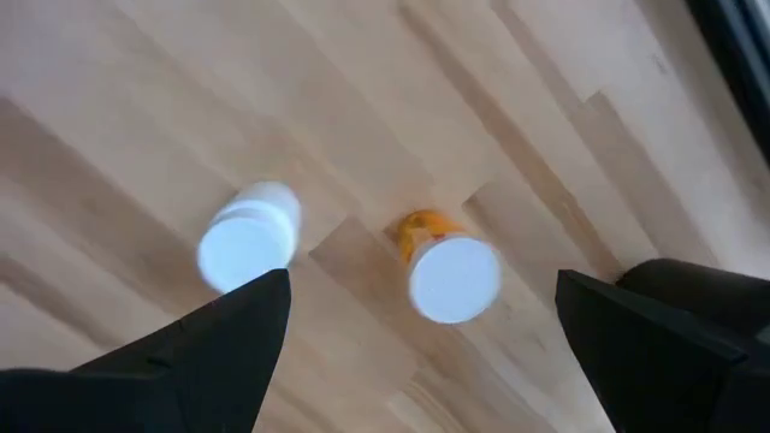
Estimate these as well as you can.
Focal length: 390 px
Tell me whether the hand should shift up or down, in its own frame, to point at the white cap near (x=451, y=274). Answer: Down.
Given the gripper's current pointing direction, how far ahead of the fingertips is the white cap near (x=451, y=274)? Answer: 0.067m.
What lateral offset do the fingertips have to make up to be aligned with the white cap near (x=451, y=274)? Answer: 0.018m to the right.
